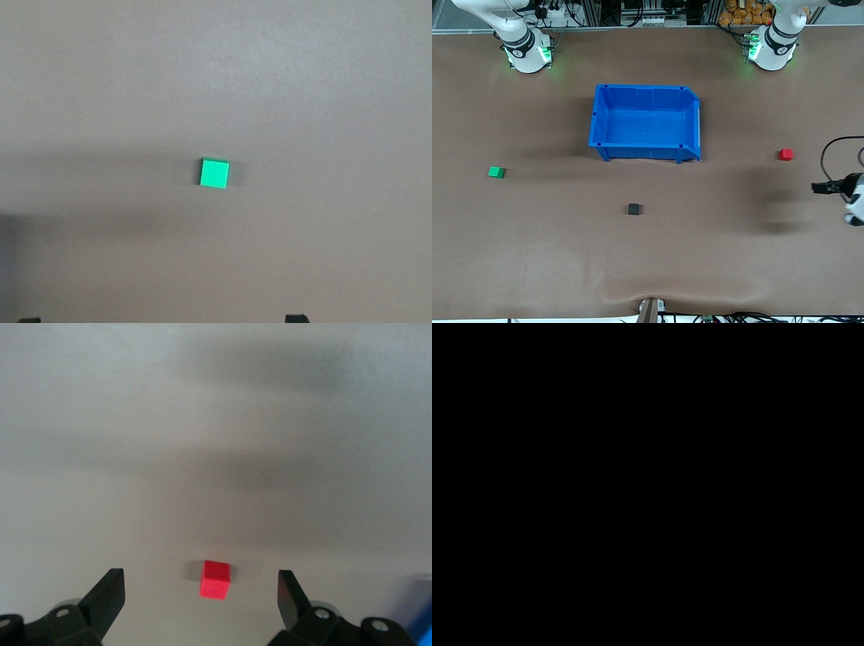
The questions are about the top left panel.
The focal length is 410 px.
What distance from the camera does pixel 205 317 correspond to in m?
0.630

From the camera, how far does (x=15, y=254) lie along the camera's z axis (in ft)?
1.993

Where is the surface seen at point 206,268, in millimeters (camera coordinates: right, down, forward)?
(-14, 161, 617)

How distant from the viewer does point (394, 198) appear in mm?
603

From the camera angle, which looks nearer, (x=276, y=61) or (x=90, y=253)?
(x=276, y=61)

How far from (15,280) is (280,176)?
1.425ft

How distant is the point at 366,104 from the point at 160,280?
0.393 m

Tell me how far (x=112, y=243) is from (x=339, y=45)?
42.7 centimetres

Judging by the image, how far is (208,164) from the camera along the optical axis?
56.5cm

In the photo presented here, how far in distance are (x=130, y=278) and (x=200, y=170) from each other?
0.200m

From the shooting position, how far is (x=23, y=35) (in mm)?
554

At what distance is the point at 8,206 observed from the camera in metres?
0.595

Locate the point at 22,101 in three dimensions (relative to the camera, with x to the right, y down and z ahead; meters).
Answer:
(-0.274, -0.085, 0.570)

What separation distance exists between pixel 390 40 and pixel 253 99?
197 mm

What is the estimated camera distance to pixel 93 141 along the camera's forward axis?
0.581 meters

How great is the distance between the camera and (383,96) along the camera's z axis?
1.898 feet

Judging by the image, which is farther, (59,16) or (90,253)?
(90,253)

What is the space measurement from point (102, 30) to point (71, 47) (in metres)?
0.049

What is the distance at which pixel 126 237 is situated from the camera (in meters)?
0.606

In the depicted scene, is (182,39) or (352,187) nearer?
(182,39)

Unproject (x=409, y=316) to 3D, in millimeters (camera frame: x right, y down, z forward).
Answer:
(294, 237, 635)
